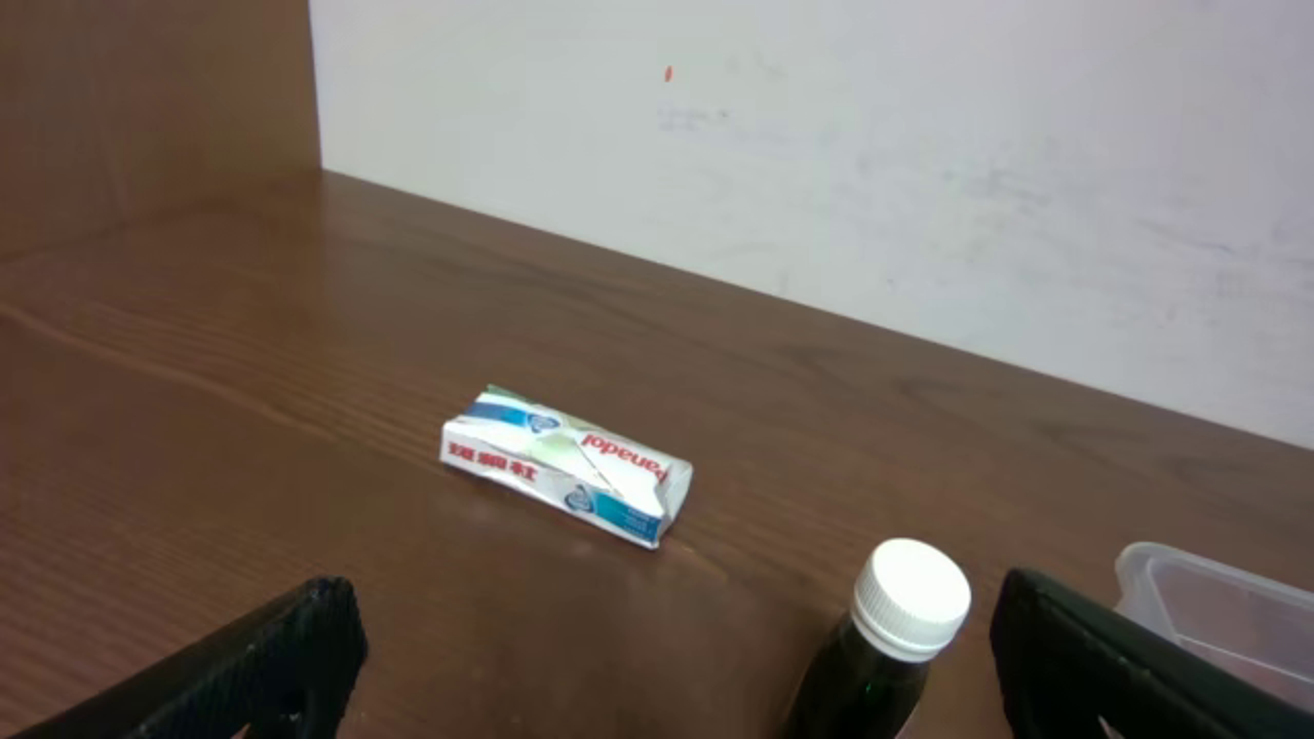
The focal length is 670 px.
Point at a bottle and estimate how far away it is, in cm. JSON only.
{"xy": [865, 678], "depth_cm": 19.1}
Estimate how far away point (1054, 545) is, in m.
0.387
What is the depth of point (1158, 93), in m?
0.461
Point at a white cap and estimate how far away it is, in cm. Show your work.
Position in the image: (910, 594)
Edges: (885, 651), (935, 550)
Size in the image = sqrt((935 - 885)**2 + (651 - 550)**2) = 113 px
Actual size ~ 3.3 cm
Distance from the camera = focal length * actual size / size in the image = 670 * 3.3 / 113 = 19.6 cm
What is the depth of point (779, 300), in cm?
60.8
